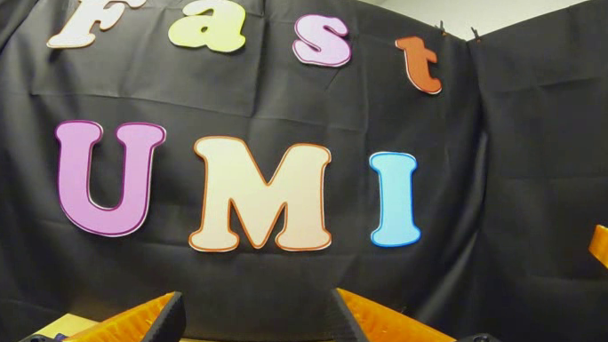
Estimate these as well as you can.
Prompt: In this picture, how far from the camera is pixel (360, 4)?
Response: 87.0 cm.

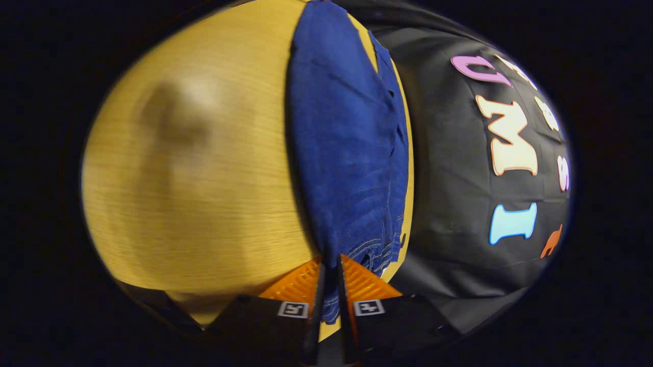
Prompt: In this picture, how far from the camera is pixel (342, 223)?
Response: 15.0 cm.

